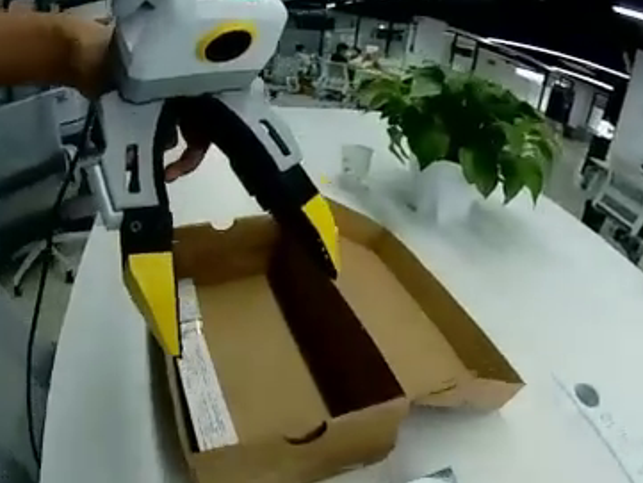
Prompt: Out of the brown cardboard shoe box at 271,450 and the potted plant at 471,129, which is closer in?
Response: the brown cardboard shoe box

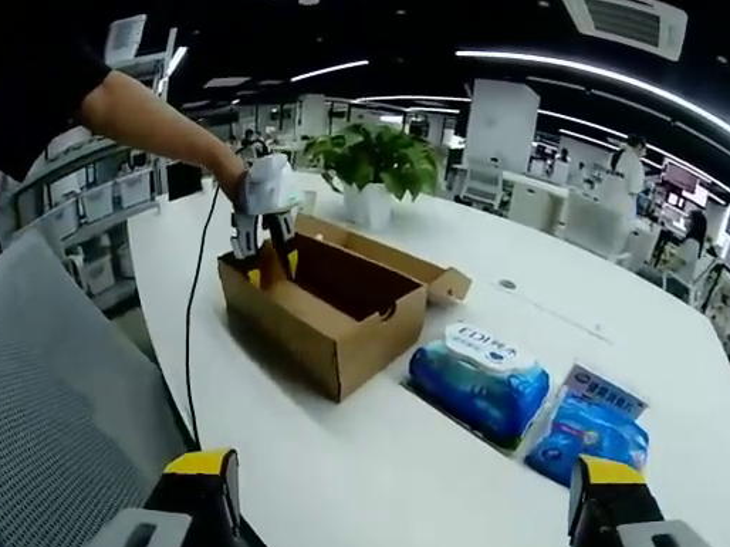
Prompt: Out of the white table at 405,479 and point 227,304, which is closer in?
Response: the white table at 405,479

